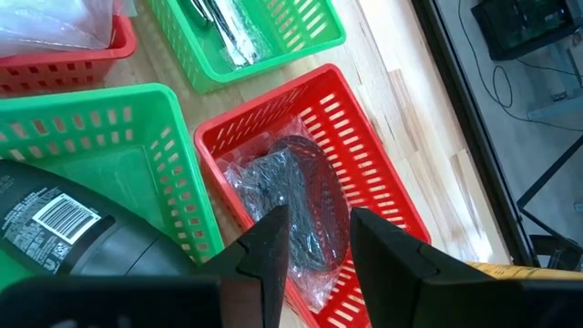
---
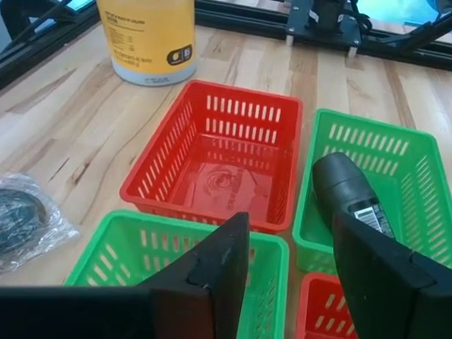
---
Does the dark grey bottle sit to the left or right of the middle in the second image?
right
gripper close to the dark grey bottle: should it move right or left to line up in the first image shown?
left
